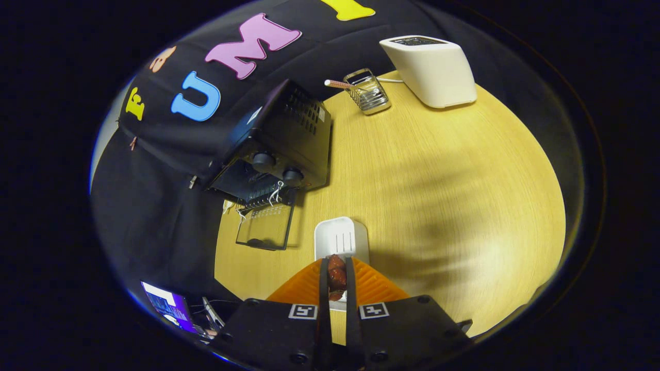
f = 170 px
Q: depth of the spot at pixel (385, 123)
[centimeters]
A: 31.6 cm
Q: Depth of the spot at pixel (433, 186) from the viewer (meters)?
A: 0.224 m
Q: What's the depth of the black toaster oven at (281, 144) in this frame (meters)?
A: 0.242 m
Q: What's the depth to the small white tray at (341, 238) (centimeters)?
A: 25.7 cm
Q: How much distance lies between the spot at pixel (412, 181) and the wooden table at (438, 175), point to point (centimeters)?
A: 4.5 cm
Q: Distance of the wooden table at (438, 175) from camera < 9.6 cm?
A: no
